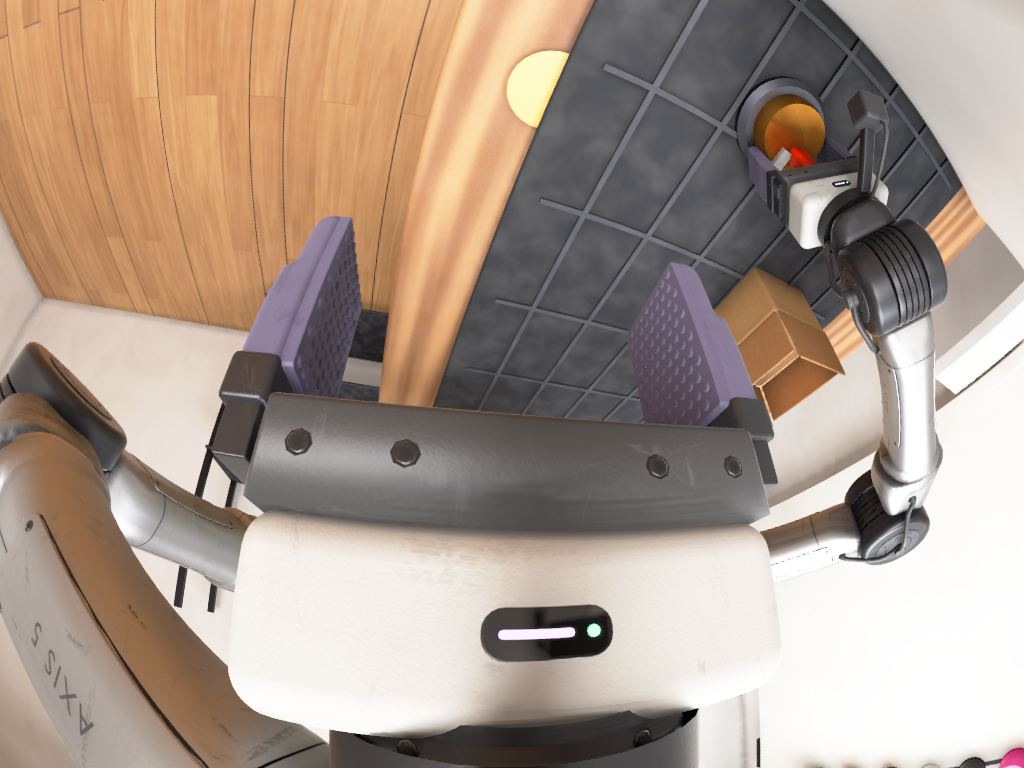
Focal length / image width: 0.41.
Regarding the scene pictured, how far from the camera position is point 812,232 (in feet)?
0.88

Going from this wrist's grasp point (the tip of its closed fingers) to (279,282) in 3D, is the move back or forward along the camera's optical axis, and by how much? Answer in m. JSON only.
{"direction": "back", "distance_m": 0.042}

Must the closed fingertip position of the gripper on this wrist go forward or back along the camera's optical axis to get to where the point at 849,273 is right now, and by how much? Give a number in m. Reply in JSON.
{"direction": "forward", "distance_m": 0.096}

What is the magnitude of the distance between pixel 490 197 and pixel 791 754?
2354 mm

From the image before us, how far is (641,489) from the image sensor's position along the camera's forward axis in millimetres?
67

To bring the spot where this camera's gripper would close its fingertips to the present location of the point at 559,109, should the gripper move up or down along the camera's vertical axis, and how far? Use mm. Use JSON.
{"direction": "up", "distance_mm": 212}

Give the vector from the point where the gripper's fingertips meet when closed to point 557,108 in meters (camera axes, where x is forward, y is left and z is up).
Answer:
(0.185, -0.042, 0.213)

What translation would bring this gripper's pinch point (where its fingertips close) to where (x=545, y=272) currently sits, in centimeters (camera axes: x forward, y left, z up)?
(35.4, -4.1, 10.0)

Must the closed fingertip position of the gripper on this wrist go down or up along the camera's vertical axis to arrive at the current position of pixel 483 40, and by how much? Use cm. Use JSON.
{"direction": "up", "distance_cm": 25.7}

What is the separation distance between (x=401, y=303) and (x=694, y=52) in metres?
0.45

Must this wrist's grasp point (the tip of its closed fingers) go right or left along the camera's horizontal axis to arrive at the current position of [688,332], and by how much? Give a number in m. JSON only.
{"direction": "right", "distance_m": 0.050}

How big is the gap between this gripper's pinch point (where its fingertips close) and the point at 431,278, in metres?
0.40

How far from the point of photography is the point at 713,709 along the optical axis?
4.935 feet

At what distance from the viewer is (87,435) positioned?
14.2cm

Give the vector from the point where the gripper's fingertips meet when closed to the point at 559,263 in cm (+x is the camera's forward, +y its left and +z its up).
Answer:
(33.7, -5.6, 10.7)

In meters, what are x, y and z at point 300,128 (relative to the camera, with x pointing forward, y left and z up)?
(1.039, 0.679, 0.820)

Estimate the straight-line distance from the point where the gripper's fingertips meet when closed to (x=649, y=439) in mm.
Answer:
74

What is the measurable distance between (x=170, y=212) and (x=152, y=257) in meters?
0.34

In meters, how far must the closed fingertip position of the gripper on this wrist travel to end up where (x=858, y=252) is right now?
0.27

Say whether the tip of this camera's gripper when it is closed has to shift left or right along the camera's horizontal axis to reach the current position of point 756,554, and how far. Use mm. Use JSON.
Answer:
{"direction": "right", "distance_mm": 45}
